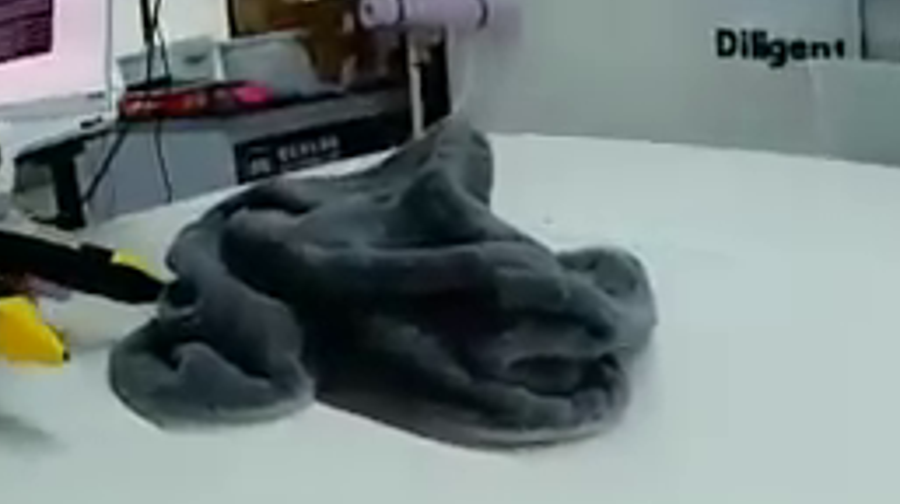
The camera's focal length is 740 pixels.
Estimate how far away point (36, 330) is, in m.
0.372
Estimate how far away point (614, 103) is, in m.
2.660
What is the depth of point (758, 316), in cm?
42.9
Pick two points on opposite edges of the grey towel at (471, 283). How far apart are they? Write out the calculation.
Real size ≈ 28.2 cm
Endpoints: (169, 263), (648, 295)
Size in pixels = √((648 - 169)² + (295 - 263)²) = 480 px
